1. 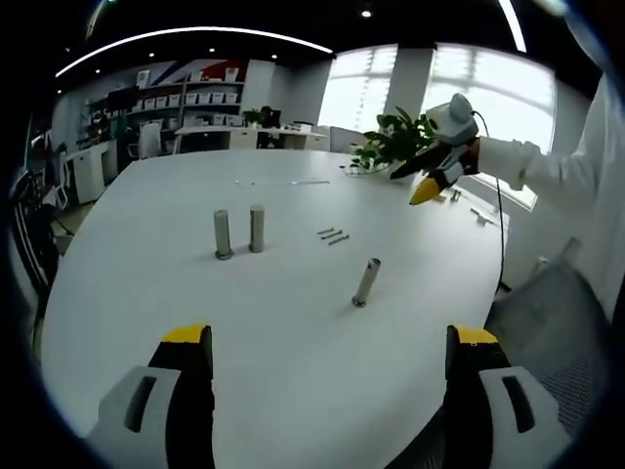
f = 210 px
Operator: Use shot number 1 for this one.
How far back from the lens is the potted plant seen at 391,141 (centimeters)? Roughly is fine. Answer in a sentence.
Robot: The potted plant seen at 391,141 sits about 82 centimetres away.
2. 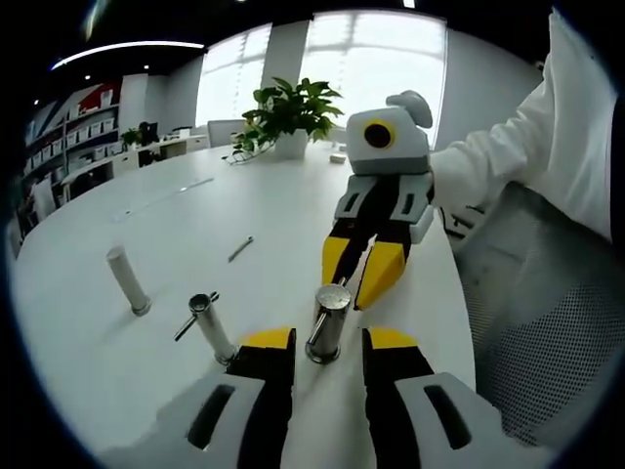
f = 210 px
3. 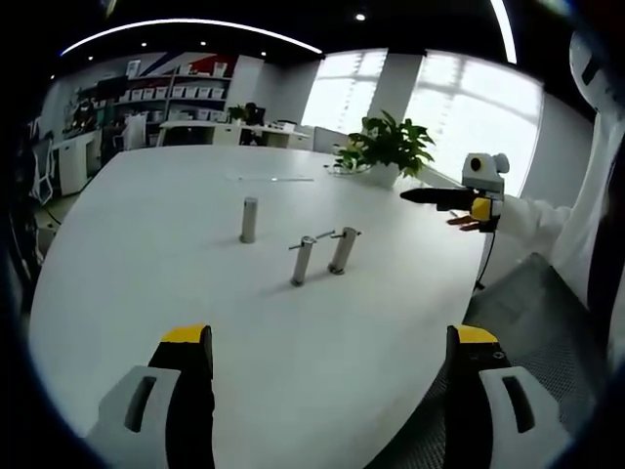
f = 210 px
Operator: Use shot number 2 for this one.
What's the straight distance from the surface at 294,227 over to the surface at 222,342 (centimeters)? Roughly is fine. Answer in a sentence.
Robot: I get 22 centimetres.
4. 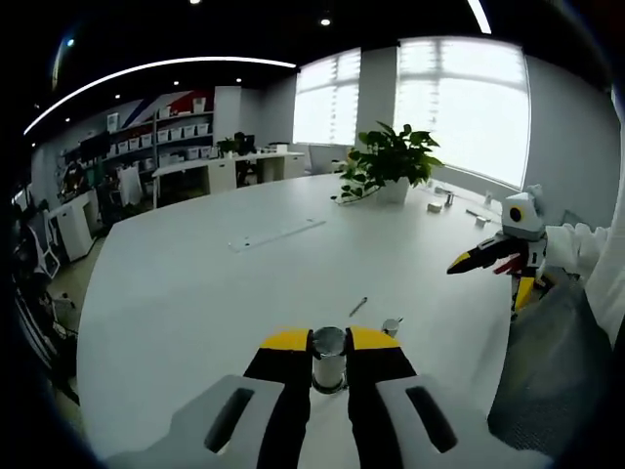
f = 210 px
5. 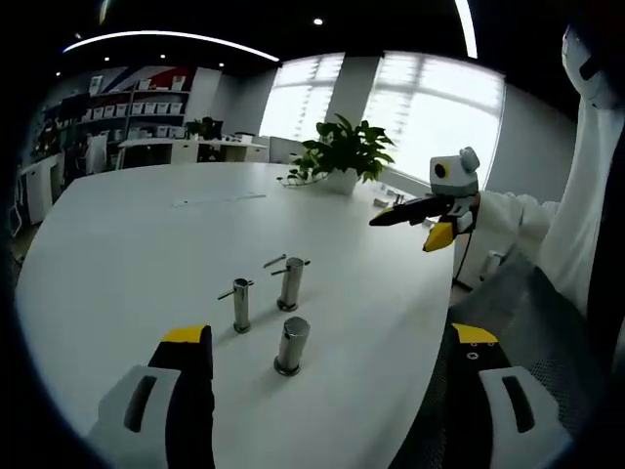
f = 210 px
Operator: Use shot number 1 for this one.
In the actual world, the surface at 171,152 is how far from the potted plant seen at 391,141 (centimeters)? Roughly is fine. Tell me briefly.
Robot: Roughly 510 centimetres.
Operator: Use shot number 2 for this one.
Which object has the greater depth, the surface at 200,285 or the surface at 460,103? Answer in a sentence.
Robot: That would be the surface at 460,103.
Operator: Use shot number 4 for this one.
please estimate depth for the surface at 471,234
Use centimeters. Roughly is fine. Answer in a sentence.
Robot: That's 64 centimetres.
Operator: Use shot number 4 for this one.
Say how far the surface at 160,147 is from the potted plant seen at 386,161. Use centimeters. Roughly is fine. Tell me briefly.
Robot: approx 516 centimetres
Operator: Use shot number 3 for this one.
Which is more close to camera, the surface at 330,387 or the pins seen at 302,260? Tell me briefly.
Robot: The surface at 330,387.
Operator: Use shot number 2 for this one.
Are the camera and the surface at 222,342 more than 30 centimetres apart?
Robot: No.
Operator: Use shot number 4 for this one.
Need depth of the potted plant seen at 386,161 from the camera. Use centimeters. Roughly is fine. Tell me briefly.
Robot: Estimated at 81 centimetres.
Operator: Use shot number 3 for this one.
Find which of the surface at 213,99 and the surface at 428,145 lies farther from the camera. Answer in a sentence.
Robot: That would be the surface at 213,99.
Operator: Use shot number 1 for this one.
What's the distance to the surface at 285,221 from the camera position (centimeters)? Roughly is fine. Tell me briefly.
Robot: Roughly 38 centimetres from the viewpoint.
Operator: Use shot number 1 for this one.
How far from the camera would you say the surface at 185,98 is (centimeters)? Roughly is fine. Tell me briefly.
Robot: 315 centimetres, roughly.
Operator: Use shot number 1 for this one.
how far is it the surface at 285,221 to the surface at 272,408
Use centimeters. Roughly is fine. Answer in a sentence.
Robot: I get 31 centimetres.
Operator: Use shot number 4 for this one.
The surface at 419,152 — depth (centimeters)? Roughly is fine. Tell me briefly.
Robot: About 76 centimetres from the camera.
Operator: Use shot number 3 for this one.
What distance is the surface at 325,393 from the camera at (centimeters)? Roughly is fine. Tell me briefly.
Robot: 14 centimetres.
